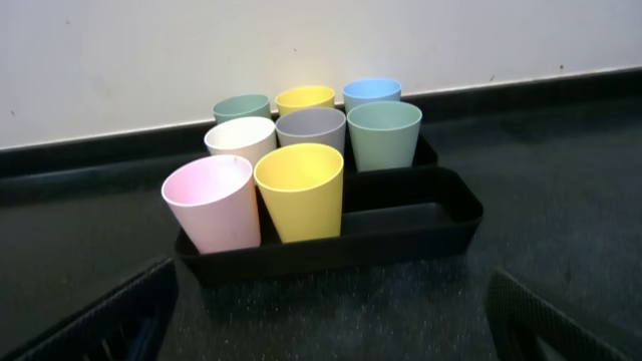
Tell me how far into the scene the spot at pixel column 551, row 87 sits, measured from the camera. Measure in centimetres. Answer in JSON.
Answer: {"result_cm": 47.8}
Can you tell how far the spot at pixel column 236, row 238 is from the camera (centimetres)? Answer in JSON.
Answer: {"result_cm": 26.6}
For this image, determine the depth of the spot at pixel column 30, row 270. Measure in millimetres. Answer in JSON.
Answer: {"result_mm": 331}
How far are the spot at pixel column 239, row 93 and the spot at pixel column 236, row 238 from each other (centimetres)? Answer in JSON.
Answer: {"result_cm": 27.4}
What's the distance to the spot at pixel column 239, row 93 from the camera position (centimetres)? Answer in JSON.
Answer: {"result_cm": 47.2}
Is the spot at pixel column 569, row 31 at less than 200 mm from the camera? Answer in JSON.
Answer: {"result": false}
